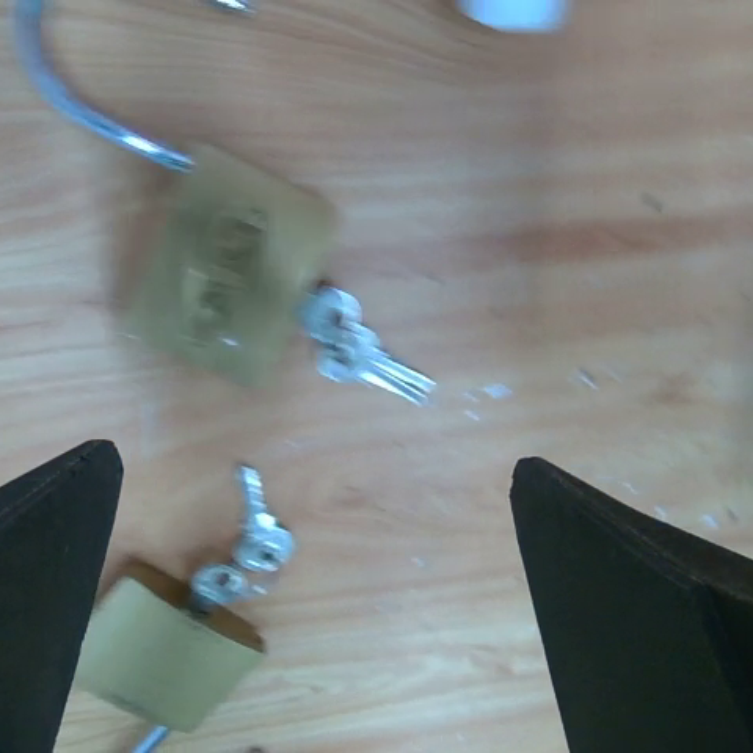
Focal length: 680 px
Q1. How much left-right adjustment before the fingers are lined up with the small silver key at pixel [352, 356]?
A1. right: 12 millimeters

Q2. From the tips of the fingers, how far forward along the approach axis is the small silver key at pixel [352, 356]?
[a] 168 millimeters
[b] 84 millimeters
[c] 42 millimeters
[d] 21 millimeters
A2. [b]

